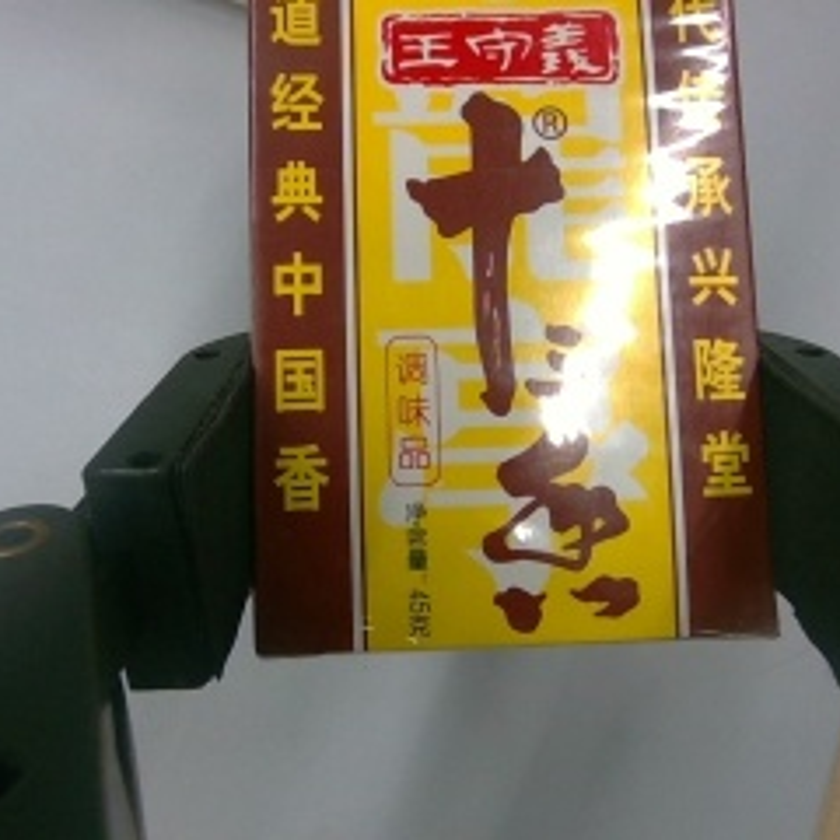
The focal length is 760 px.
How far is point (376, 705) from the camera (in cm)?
15.0
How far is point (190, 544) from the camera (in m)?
0.063
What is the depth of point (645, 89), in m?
0.082
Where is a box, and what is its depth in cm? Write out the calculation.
Location: (509, 460)
Opposite edges: (256, 327), (750, 321)
Size in the image = sqrt((750 - 256)**2 + (327 - 321)**2) = 494 px
True size ~ 5.1 cm
Depth = focal length * true size / size in the image = 760 * 5.1 / 494 = 7.8 cm
